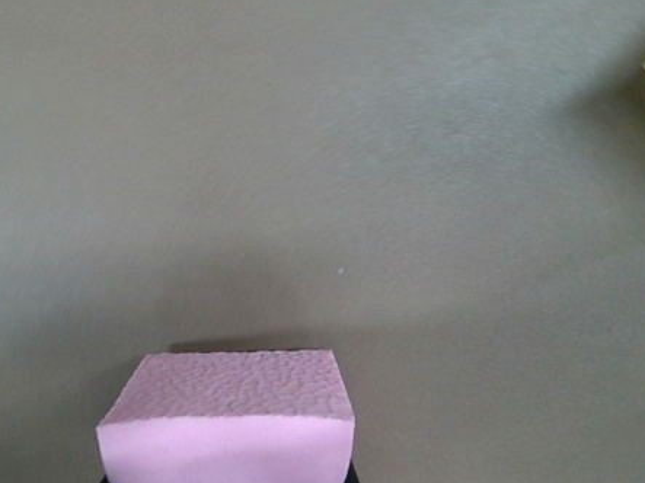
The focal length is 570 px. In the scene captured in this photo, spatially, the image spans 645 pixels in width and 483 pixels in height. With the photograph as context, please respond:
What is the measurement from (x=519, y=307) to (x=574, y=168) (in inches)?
1.96

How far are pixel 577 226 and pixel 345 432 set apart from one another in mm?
118

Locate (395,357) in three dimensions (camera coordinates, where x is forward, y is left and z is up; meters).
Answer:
(0.196, -0.025, -0.040)

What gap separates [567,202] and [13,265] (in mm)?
188

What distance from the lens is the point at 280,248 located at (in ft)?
0.623

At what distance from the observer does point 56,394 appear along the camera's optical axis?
0.186 meters

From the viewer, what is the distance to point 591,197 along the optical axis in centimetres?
19.7

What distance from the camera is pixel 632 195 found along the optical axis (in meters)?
0.198

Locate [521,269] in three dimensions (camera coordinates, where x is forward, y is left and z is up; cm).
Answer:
(19.7, -6.7, -1.0)

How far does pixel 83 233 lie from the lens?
0.184m

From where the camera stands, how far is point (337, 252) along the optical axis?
0.192m

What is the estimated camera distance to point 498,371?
0.653 feet

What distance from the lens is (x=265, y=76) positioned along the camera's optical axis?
0.610ft

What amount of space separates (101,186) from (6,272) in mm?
45

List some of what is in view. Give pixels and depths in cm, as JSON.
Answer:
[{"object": "pink block", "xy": [227, 476], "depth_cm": 12.5}]
